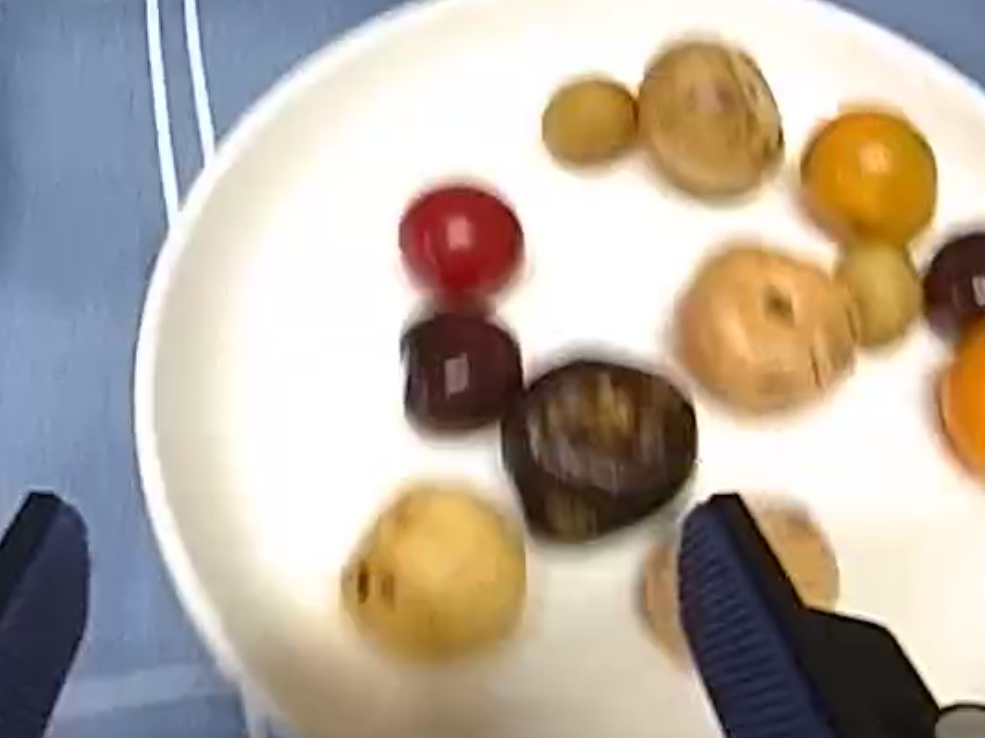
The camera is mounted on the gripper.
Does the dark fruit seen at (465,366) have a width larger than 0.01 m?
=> Yes.
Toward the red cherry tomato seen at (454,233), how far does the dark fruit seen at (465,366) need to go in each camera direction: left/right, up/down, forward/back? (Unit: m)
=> 0.001 m left; 0.030 m up; 0.022 m forward.
